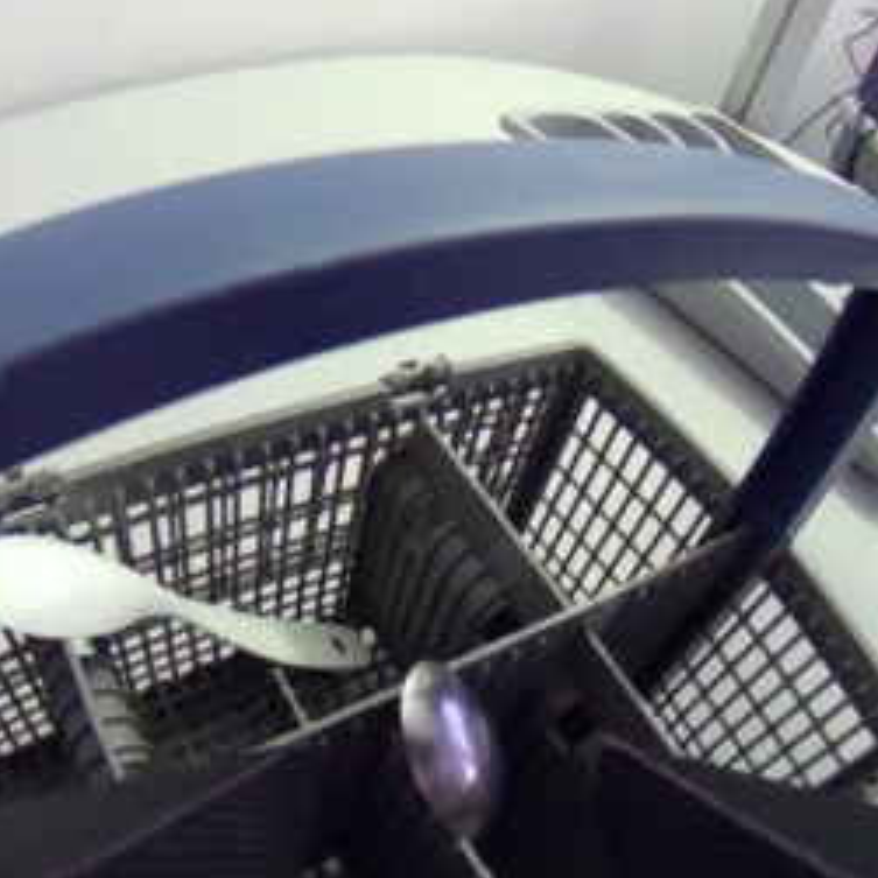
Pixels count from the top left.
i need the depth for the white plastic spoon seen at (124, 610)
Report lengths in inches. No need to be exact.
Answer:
Somewhere near 6 inches.
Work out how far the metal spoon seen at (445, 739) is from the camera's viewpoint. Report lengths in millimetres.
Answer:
Approximately 131 millimetres.
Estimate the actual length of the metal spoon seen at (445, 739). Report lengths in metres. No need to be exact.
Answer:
Maybe 0.03 metres.
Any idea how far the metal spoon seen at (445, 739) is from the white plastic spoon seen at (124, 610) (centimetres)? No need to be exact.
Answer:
~8 centimetres
